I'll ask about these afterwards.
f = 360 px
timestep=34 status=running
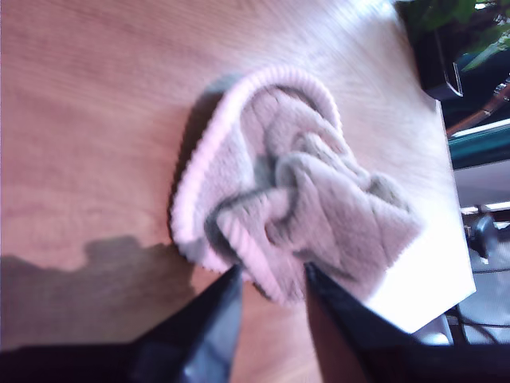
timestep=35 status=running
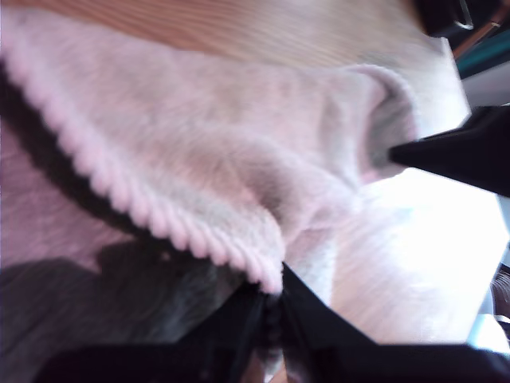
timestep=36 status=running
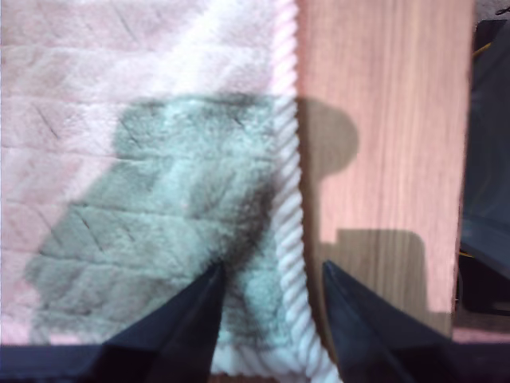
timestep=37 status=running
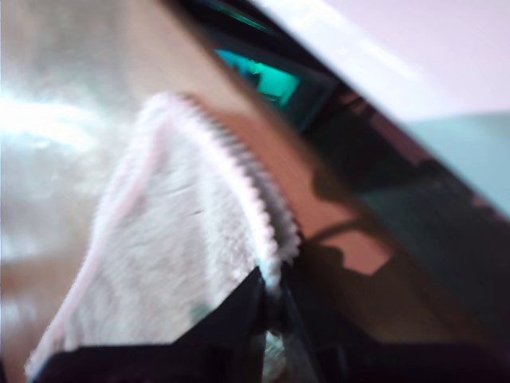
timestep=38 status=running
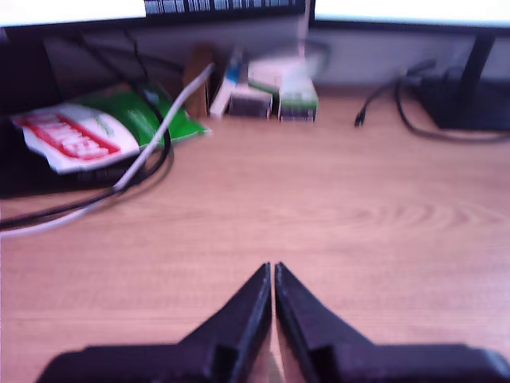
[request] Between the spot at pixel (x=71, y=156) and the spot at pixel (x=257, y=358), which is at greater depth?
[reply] The spot at pixel (x=71, y=156).
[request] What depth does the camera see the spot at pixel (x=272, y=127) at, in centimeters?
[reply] 44.3 cm.
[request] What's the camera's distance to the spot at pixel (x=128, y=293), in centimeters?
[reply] 24.8 cm.
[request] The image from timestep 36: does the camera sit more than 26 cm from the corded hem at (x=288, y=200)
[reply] No.
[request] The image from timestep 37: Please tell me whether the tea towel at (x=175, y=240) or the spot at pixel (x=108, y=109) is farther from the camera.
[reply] The spot at pixel (x=108, y=109).
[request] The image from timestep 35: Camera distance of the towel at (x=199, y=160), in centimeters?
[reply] 15.4 cm.
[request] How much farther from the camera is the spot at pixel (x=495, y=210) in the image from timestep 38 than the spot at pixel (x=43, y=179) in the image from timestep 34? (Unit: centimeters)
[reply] 19.1 cm.
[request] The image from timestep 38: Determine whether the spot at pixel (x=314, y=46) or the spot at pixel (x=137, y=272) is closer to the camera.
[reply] The spot at pixel (x=137, y=272).
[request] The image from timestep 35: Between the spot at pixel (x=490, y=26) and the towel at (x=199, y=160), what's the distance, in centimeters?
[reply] 100.1 cm.
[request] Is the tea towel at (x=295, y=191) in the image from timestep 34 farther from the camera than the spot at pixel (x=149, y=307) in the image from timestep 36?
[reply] Yes.
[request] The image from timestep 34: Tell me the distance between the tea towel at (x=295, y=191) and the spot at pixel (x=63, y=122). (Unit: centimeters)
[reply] 11.0 cm.
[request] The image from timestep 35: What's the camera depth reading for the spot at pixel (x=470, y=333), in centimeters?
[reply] 39.7 cm.
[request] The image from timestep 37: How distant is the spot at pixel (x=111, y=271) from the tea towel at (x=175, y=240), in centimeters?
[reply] 6.1 cm.
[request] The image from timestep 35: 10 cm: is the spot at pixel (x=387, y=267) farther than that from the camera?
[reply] Yes.
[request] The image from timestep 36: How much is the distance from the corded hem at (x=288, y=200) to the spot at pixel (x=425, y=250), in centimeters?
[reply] 5.1 cm.
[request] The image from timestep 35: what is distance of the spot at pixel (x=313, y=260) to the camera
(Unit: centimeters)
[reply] 19.5 cm.
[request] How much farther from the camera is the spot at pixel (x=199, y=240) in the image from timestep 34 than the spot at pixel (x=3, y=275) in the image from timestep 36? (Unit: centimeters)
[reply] 3.5 cm.
